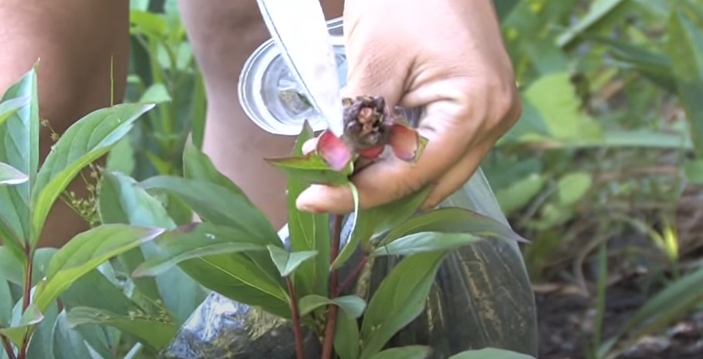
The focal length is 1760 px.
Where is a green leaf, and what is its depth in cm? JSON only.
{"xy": [308, 232], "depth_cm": 77.7}
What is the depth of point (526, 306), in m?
0.919
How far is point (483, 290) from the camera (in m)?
0.896
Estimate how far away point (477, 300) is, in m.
0.895
